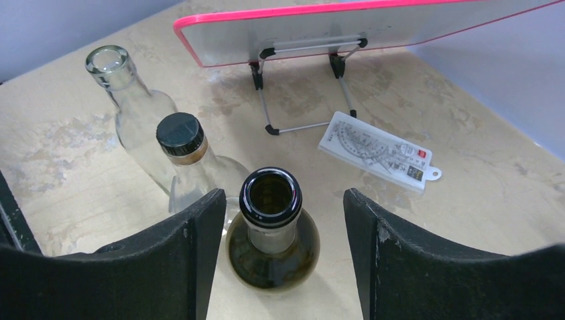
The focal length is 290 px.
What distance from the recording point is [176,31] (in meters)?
0.236

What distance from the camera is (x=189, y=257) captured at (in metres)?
0.094

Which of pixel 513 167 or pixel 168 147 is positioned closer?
pixel 168 147

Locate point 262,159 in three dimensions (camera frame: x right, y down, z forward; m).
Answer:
(-0.040, -0.009, 0.460)

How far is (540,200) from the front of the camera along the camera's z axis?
17.57 inches

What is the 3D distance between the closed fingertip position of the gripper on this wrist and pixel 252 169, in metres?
0.306

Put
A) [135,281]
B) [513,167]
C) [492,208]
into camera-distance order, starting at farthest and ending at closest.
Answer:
[513,167], [492,208], [135,281]

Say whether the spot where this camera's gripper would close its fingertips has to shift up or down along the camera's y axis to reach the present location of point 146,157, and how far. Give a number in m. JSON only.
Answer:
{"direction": "up", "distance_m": 0.022}

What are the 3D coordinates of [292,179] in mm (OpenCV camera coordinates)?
(2, 6, 131)

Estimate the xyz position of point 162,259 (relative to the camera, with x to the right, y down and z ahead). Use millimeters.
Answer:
(-32, 24, 75)

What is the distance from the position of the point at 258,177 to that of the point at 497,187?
0.472 m

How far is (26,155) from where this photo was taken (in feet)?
1.469

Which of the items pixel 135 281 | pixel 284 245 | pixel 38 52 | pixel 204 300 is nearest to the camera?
pixel 135 281

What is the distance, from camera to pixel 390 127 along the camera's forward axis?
49.6 centimetres

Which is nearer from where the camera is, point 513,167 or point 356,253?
point 356,253

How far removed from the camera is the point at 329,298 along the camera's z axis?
0.373m

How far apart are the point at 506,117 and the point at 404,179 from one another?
0.802 ft

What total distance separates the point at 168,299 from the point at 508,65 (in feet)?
1.913

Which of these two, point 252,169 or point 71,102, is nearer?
point 252,169

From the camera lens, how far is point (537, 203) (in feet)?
1.456

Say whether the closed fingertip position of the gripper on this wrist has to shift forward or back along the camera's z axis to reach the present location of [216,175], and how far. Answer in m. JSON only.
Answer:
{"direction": "forward", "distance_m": 0.089}

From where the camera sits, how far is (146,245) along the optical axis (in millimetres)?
78

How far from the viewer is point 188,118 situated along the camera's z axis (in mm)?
188

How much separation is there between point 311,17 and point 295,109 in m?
0.258

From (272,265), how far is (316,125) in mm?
331

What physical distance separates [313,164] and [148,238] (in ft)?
1.260

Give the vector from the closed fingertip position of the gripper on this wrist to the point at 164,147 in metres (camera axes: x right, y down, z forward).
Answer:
(-0.075, -0.026, 0.029)
